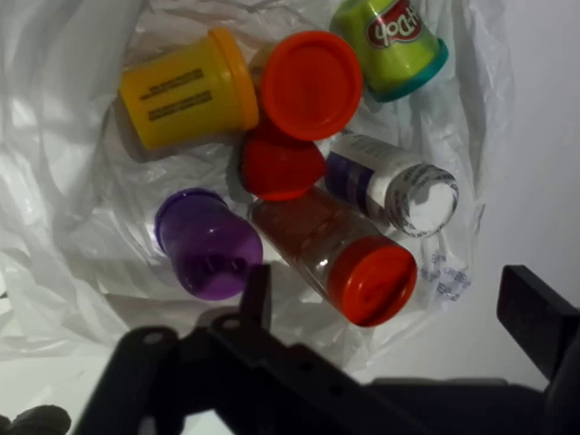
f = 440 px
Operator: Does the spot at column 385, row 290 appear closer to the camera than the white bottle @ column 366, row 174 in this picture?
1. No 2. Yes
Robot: 2. Yes
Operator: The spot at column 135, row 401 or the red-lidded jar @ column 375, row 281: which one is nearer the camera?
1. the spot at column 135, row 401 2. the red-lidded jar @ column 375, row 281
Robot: 1. the spot at column 135, row 401
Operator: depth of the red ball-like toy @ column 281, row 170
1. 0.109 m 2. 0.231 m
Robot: 2. 0.231 m
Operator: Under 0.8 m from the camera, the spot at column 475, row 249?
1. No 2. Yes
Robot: 2. Yes
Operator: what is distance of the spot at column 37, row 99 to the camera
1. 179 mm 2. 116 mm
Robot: 1. 179 mm
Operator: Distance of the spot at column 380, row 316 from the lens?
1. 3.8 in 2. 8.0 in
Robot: 2. 8.0 in
